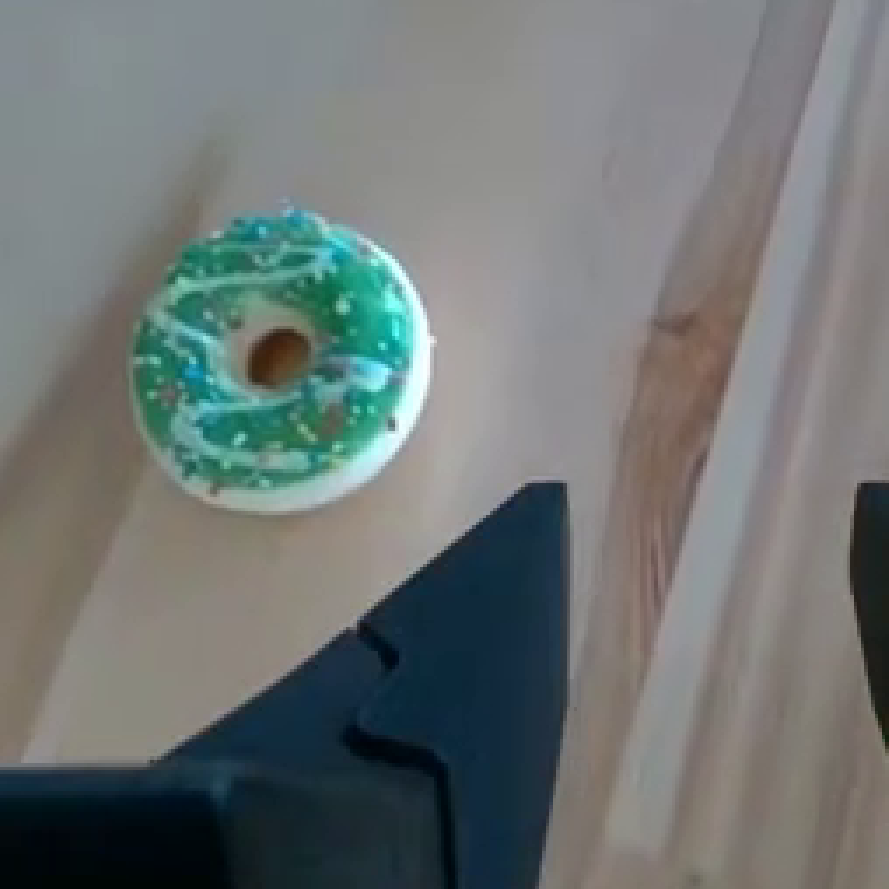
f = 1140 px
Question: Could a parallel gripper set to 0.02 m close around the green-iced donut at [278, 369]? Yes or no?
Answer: No.

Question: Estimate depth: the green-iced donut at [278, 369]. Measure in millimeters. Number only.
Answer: 192

